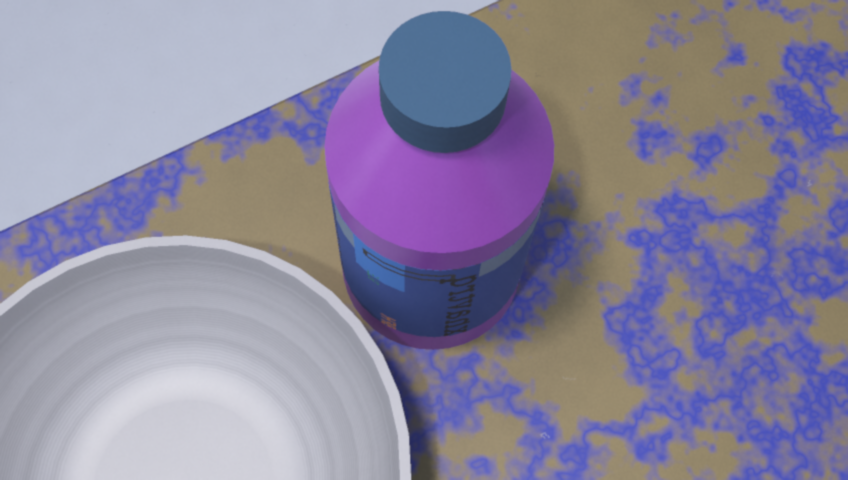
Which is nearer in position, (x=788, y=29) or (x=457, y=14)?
(x=457, y=14)

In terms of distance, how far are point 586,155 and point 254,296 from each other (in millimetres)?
127

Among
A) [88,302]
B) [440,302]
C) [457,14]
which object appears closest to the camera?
[457,14]

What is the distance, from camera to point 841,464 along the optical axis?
348 mm

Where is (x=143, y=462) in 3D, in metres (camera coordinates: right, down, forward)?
(-0.087, 0.069, 0.340)

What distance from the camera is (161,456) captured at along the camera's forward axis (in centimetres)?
34.1

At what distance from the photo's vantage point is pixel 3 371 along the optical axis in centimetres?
32.8

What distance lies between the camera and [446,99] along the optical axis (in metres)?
0.246

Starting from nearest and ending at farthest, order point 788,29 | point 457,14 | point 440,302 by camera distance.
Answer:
point 457,14, point 440,302, point 788,29

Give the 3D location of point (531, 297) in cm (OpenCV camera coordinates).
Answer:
(3.6, 1.9, 36.6)

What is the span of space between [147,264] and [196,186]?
0.051 m

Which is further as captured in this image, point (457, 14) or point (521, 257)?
point (521, 257)

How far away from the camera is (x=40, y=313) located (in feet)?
1.082

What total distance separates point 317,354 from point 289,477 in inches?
1.54

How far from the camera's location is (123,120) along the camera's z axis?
130.9 centimetres

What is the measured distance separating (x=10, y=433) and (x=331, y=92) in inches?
6.14

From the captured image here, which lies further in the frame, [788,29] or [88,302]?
[788,29]

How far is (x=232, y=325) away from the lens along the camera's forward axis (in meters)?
0.346

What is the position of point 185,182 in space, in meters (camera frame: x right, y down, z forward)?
(-0.082, -0.020, 0.379)

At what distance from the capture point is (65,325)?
337 millimetres

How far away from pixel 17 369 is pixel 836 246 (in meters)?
0.268

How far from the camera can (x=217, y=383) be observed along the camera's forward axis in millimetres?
350

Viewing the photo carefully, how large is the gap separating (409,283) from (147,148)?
105.4cm
